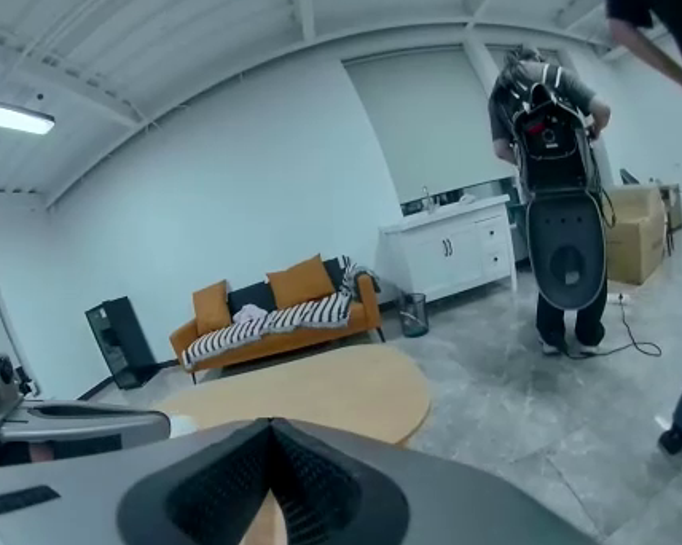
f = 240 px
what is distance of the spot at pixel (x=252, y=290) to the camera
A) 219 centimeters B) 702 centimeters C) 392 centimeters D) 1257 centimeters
A)
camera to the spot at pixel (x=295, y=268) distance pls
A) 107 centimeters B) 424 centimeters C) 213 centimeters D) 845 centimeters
C)
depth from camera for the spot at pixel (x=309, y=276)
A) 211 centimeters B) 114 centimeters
A)
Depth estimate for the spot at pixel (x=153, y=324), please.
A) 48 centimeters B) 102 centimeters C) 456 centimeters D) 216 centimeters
D)
